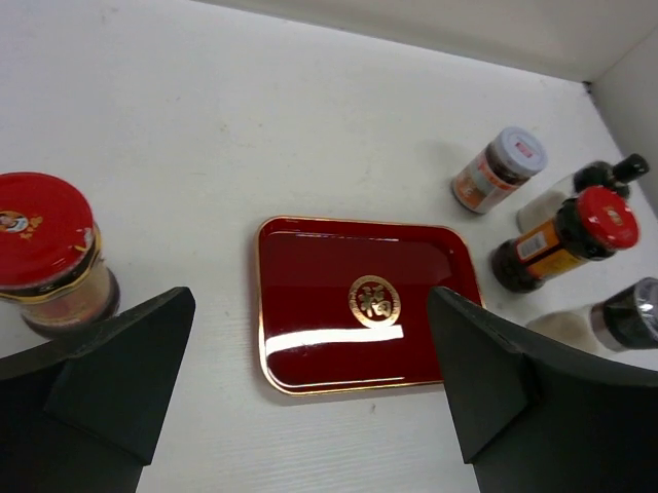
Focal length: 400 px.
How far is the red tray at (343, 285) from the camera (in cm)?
40.5
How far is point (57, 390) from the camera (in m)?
0.074
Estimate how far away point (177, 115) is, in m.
0.428
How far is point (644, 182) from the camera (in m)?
0.671
